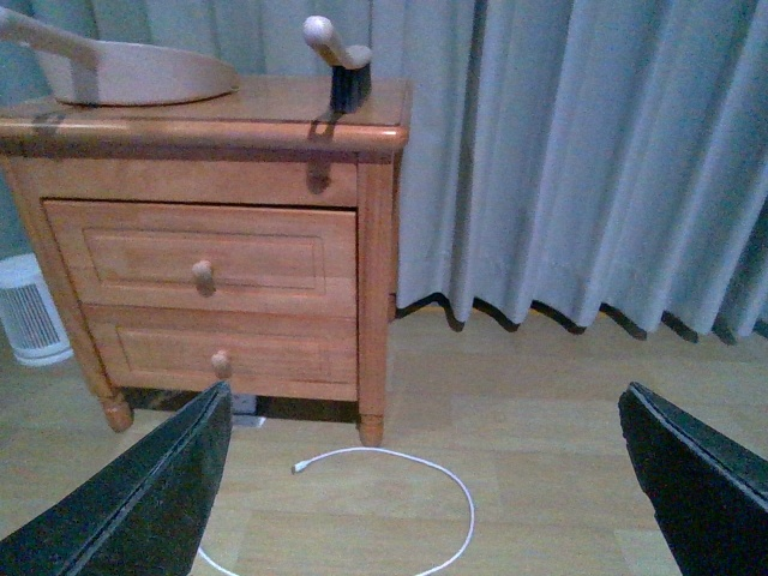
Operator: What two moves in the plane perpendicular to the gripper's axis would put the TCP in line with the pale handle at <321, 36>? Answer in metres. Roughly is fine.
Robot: left: 0.07; up: 0.05
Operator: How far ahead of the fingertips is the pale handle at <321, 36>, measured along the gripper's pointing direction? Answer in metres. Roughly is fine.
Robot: 0.44
